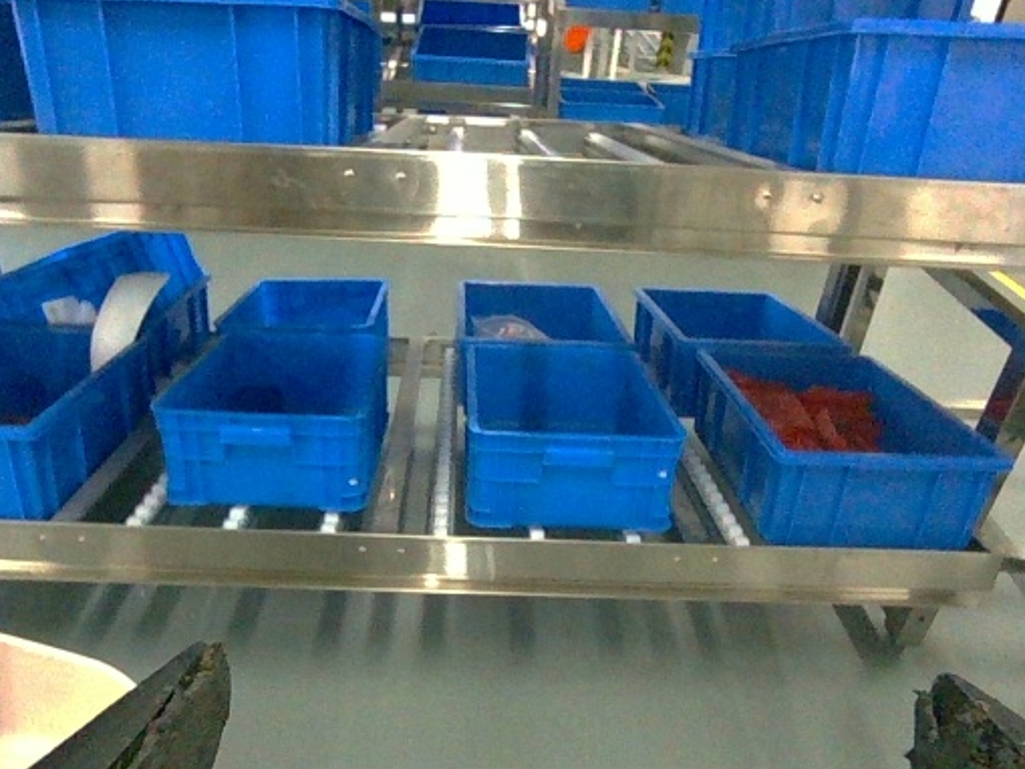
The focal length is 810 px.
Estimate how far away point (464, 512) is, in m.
1.35
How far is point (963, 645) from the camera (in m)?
1.52
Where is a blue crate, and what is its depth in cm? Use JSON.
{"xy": [909, 496], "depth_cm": 118.0}
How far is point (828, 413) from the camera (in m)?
1.47
